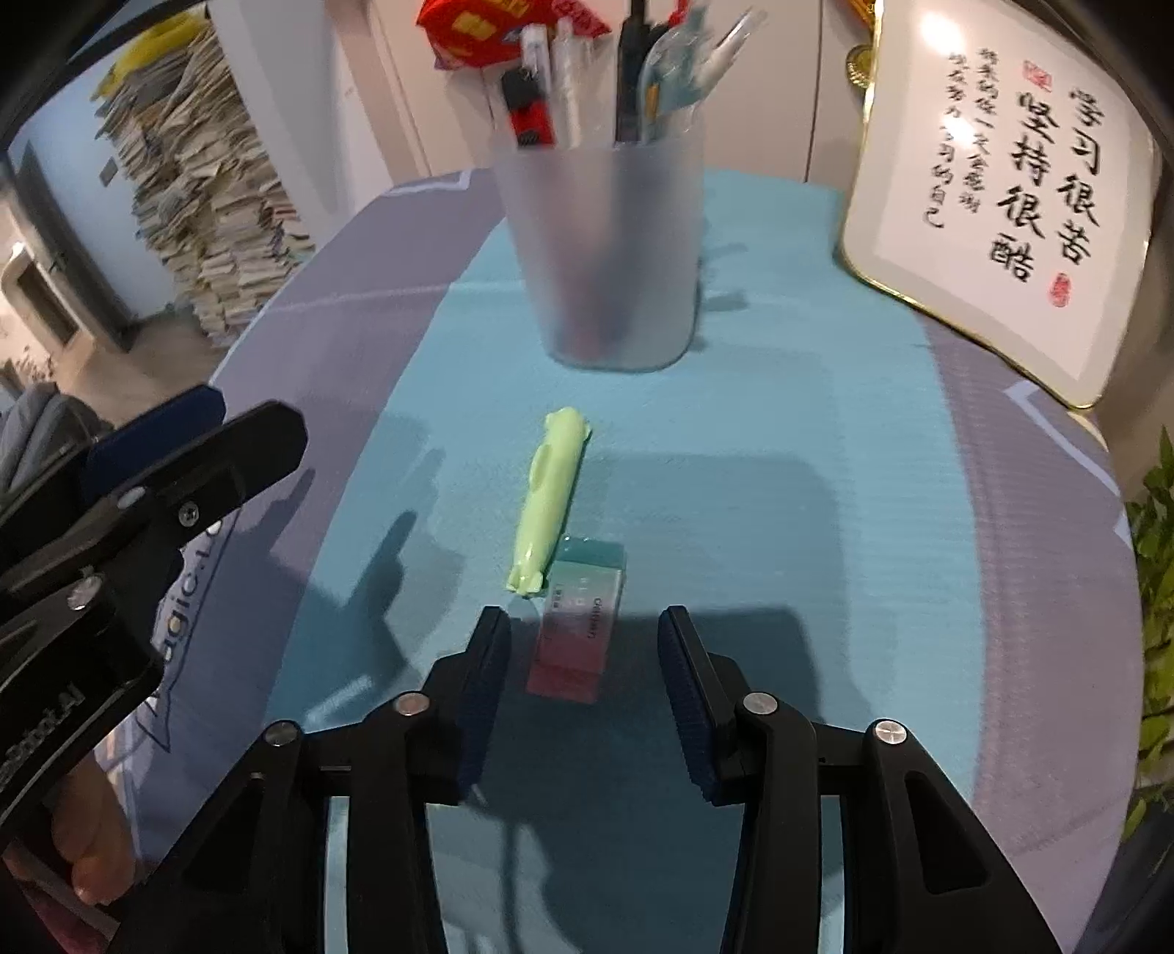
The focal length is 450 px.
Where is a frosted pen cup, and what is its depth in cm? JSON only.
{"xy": [613, 243], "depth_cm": 12.3}
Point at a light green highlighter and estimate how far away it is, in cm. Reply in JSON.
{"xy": [547, 500], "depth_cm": 14.2}
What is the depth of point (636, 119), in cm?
9.5
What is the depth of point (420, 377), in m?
0.191
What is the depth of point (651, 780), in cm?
10.8
